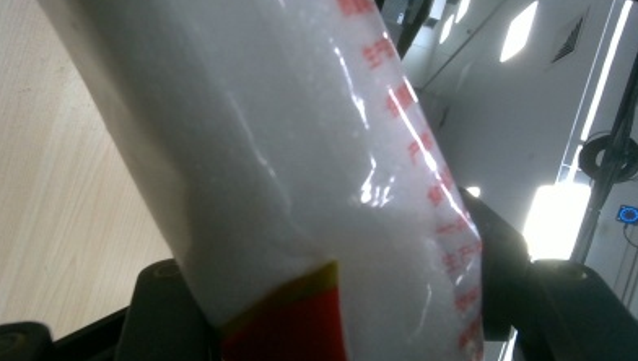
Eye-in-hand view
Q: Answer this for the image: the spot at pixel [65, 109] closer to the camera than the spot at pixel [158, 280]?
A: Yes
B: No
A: B: No
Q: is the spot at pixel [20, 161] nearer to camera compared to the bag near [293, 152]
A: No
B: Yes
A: A: No
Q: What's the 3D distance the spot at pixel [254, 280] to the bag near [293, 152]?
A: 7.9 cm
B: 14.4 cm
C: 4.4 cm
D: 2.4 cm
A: D: 2.4 cm
